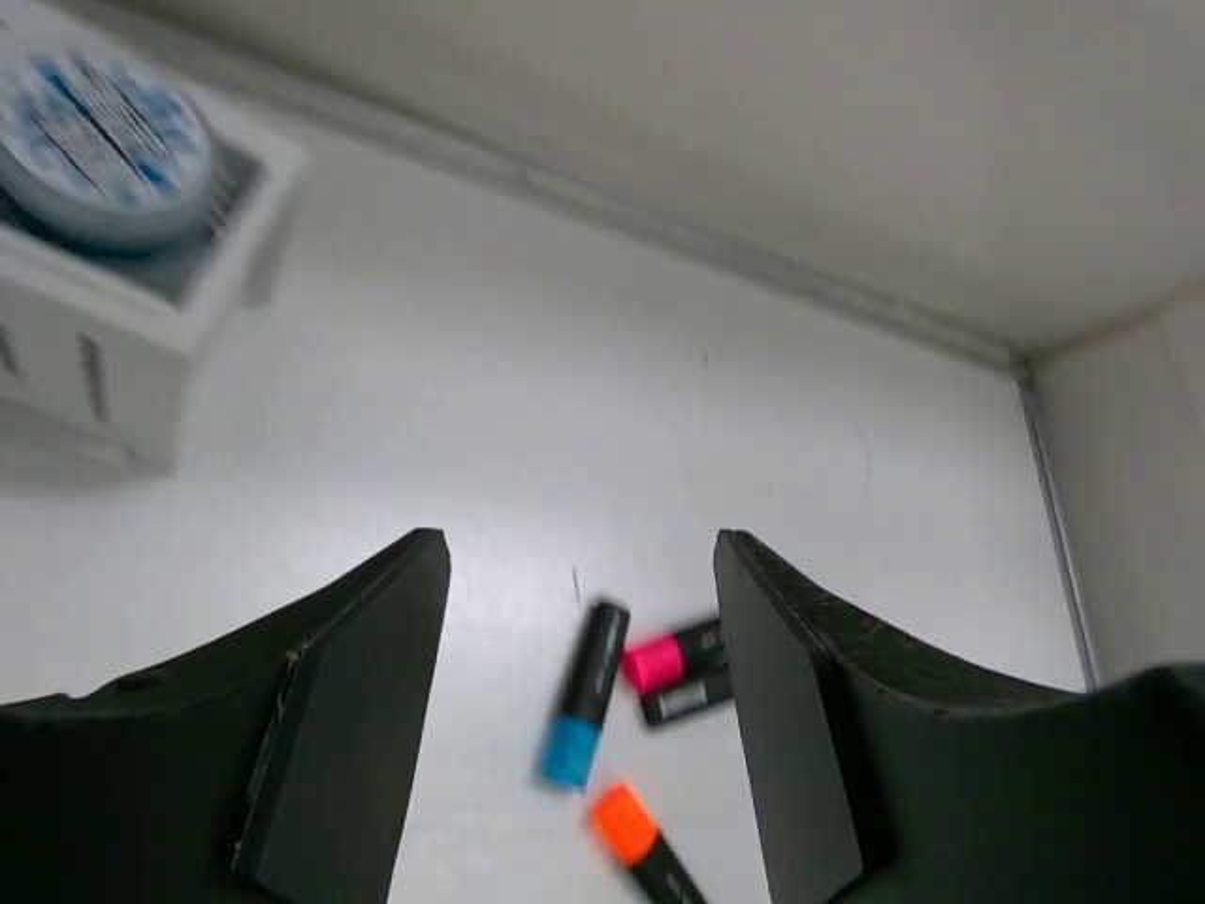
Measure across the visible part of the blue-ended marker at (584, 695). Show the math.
True size ≈ 10.3 cm
Edge pixels: (560, 785), (611, 601)
Apparent size = sqrt((611 - 560)^2 + (785 - 601)^2) = 191 px
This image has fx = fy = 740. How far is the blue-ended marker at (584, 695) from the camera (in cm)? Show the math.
Distance from the camera = focal length * true size / apparent size = 740 * 10.3 / 191 = 39.9 cm
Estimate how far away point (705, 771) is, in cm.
44.6
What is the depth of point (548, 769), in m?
0.387
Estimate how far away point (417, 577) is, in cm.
12.6
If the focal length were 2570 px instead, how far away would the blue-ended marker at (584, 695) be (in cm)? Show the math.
Distance from the camera = focal length * true size / apparent size = 2570 * 10.3 / 191 = 138.6 cm
